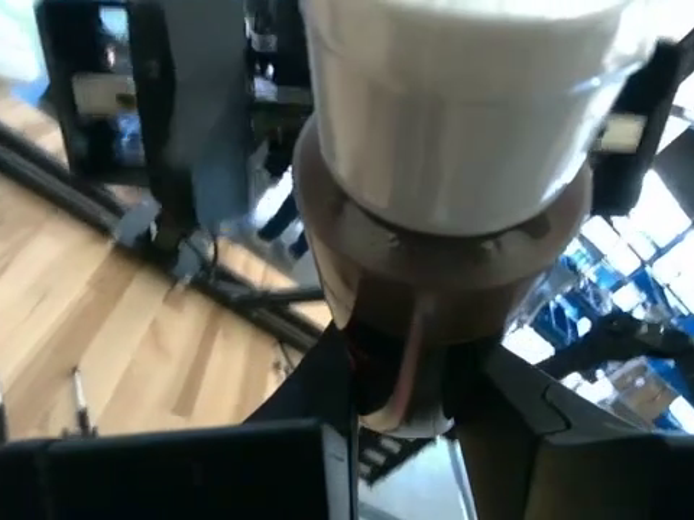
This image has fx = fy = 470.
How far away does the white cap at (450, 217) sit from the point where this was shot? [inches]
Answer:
2.3
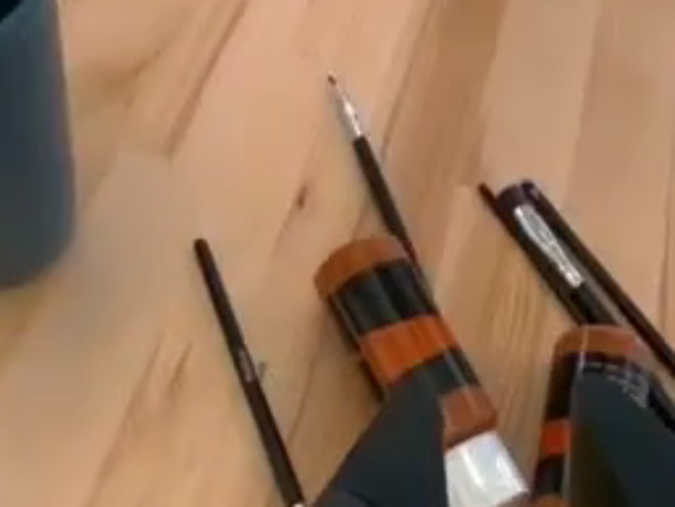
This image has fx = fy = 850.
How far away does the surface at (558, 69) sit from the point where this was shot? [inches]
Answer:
15.2
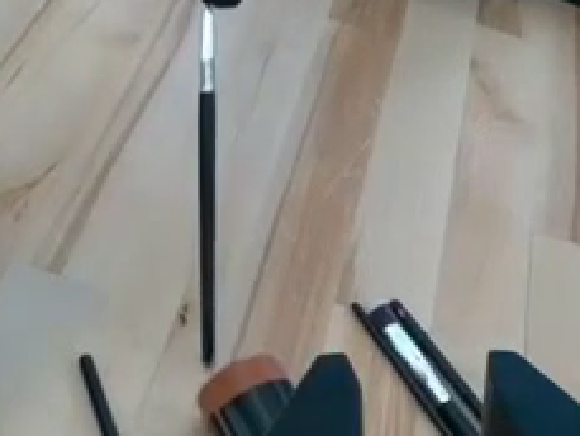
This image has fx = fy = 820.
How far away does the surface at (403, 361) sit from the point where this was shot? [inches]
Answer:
13.2
